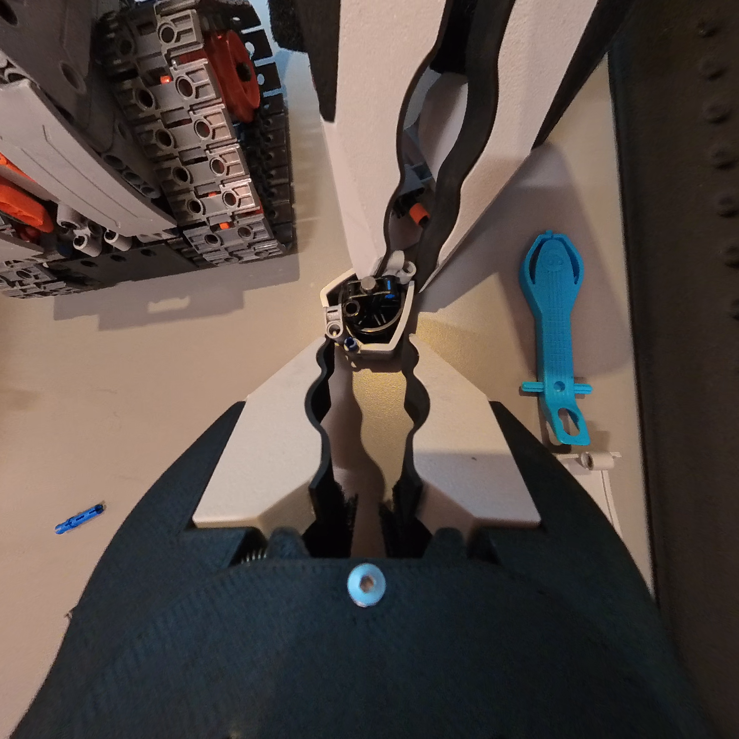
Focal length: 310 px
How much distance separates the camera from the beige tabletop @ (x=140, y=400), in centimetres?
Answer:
The beige tabletop @ (x=140, y=400) sits about 17.2 cm away.
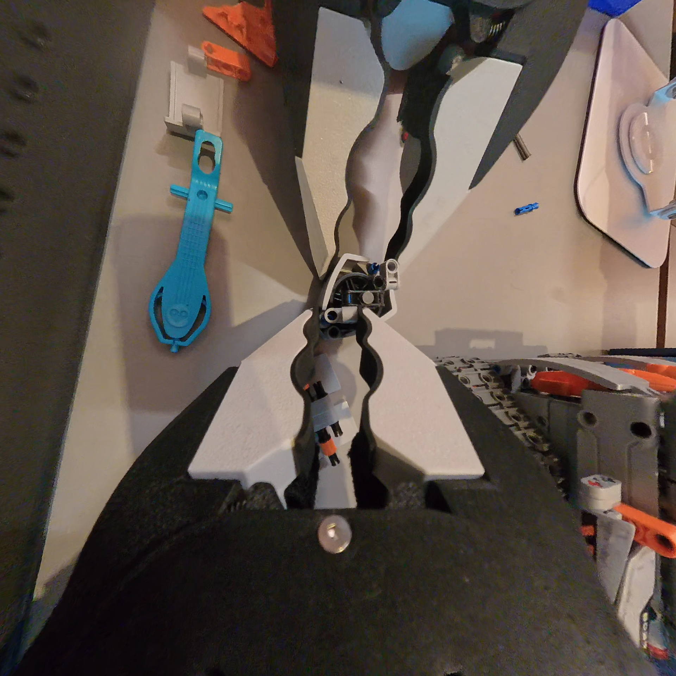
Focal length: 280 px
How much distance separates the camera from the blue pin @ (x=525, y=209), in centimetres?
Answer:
The blue pin @ (x=525, y=209) sits about 23.2 cm away.
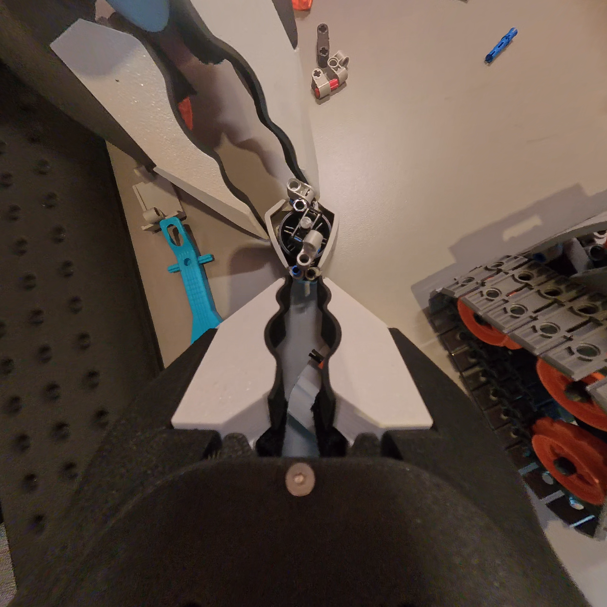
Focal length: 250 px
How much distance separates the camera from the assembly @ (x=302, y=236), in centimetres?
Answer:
The assembly @ (x=302, y=236) sits about 13.3 cm away.
